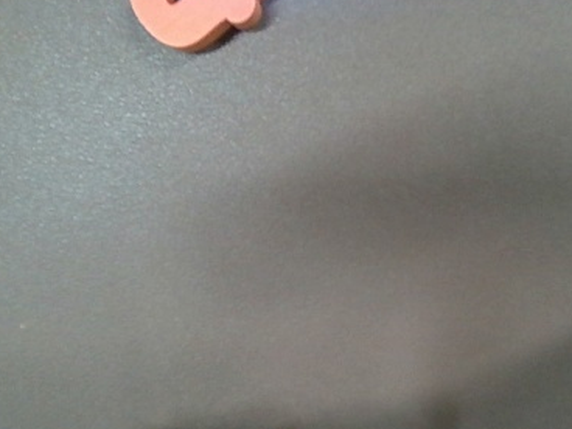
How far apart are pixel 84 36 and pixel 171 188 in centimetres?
4.0

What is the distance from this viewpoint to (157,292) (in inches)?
5.94

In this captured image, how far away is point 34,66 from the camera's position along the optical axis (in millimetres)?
149

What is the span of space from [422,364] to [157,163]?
80mm

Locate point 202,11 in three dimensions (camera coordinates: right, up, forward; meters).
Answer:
(-0.018, 0.044, 0.135)

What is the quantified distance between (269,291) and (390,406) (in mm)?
42

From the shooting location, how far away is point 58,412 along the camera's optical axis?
0.16 m

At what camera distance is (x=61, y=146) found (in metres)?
0.15

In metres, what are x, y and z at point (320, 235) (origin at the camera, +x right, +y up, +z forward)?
(0.009, -0.005, 0.144)

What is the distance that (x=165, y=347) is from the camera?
0.499 ft

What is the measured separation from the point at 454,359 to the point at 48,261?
10.3cm

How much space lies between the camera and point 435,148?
13.8 cm

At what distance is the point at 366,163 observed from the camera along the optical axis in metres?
0.14

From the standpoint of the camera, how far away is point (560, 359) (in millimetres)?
139

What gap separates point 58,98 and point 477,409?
126 millimetres

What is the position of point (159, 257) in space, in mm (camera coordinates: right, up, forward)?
(-31, -11, 150)

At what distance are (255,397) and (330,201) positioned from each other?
2.09 inches

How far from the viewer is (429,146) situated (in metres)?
0.14
